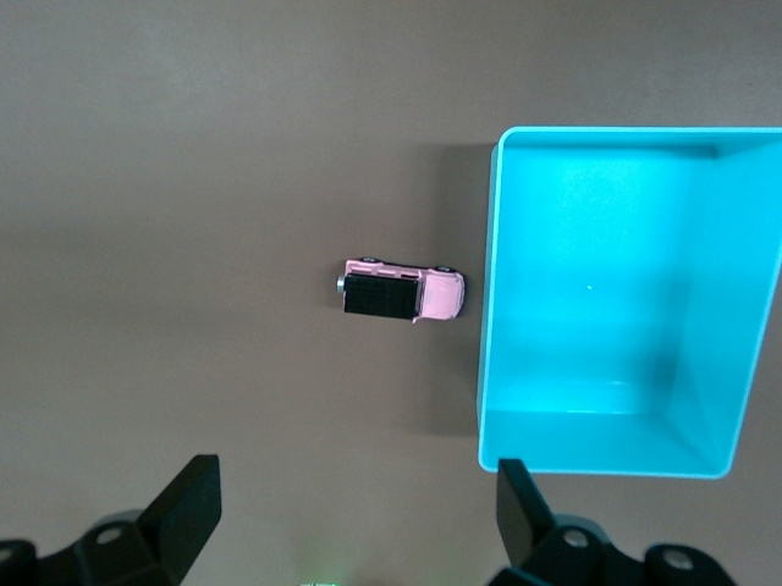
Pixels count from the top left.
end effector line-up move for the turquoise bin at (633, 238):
10.3 inches right and 3.1 inches up.
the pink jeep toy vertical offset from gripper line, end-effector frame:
1.2 inches up.
